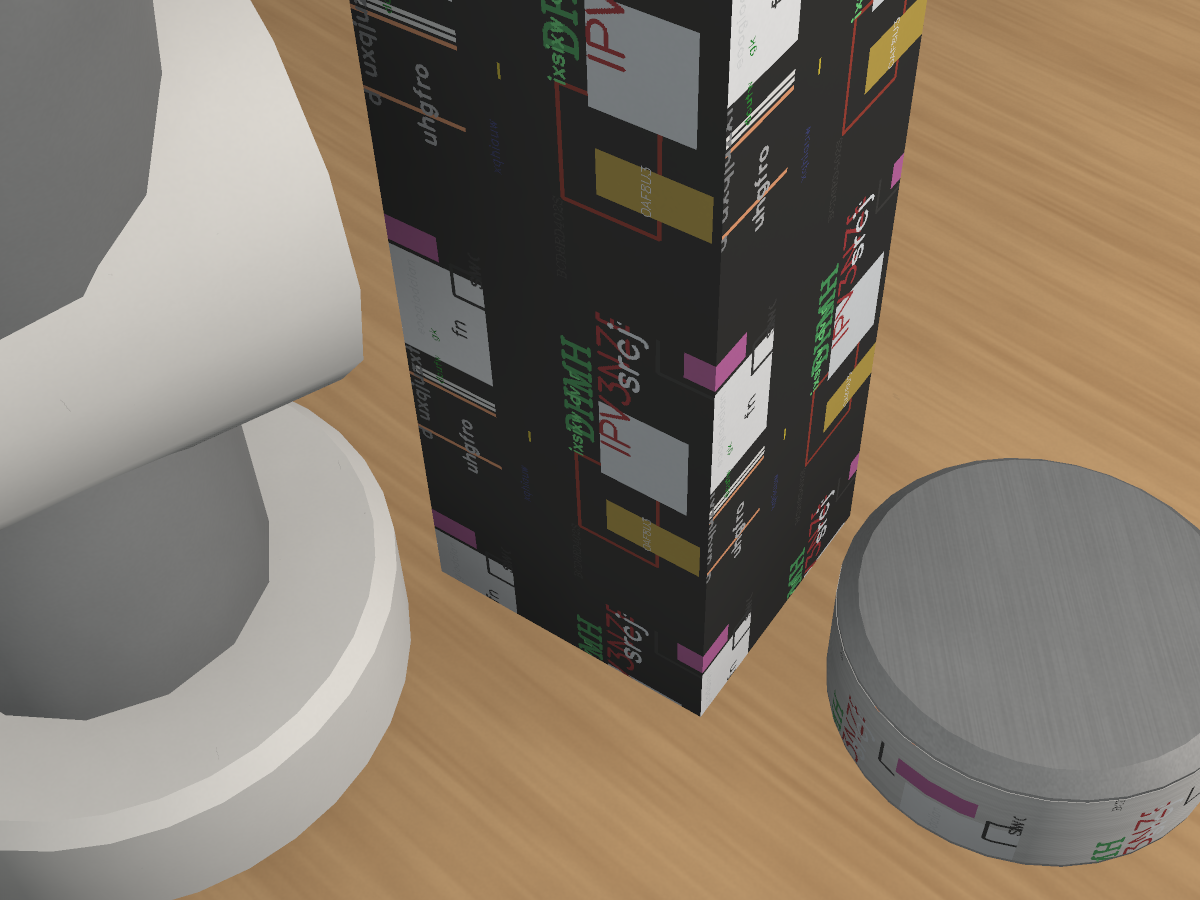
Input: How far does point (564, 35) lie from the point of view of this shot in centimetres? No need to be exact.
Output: 24 cm.
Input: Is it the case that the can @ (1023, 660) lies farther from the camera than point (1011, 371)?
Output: Nope.
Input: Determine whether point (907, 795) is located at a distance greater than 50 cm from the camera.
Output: Nope.
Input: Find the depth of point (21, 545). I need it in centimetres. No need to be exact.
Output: 27 cm.
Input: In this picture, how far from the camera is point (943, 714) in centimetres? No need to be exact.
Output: 31 cm.
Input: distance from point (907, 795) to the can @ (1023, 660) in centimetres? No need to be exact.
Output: 4 cm.
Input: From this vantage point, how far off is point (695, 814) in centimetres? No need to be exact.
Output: 34 cm.
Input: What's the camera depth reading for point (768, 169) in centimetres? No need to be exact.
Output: 25 cm.
